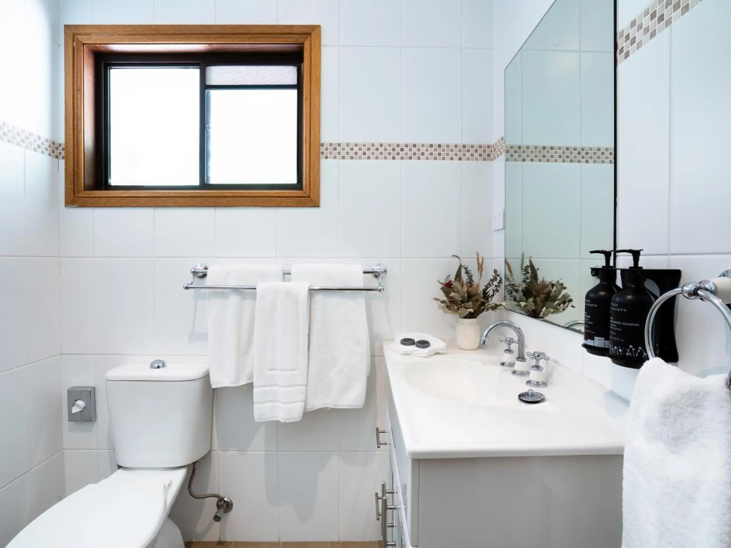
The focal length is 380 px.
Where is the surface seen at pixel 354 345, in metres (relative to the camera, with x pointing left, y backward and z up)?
(0.04, -1.42, -0.27)

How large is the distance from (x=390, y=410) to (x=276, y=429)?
60 cm

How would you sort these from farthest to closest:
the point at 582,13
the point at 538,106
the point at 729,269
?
the point at 538,106 > the point at 582,13 > the point at 729,269

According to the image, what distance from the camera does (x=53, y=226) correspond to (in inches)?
60.3

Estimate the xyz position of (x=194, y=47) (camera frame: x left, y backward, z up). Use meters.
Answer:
(0.70, -1.58, 0.94)

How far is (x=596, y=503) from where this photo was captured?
2.17 ft

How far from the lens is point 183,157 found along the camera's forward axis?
167 cm

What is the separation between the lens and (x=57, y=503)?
132 centimetres

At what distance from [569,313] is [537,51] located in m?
0.81

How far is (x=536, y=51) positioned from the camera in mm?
1174

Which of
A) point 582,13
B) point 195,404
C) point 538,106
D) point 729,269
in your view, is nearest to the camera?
point 729,269

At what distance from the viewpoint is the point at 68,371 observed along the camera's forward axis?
157cm

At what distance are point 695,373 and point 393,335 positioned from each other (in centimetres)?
103

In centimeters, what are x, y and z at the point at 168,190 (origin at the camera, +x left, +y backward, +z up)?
(82, -159, 35)

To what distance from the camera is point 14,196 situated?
1.36 m

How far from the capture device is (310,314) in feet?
4.72

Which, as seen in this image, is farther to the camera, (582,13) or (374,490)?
(374,490)

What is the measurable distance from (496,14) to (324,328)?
141cm

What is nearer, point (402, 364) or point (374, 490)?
point (402, 364)

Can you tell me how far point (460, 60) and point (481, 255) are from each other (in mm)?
797

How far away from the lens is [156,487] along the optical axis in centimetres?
130

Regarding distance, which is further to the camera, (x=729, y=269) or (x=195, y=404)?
(x=195, y=404)

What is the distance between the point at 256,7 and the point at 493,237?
133 centimetres
